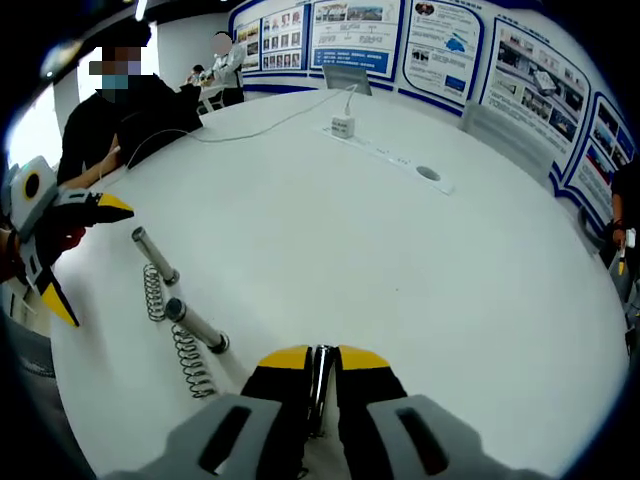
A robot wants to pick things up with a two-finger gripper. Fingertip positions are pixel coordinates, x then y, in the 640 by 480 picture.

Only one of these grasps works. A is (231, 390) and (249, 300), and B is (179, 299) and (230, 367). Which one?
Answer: B

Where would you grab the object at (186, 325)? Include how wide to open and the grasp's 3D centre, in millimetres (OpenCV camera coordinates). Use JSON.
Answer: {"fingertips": [[185, 364], [212, 296]], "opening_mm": 45, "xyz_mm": [-71, 47, 98]}

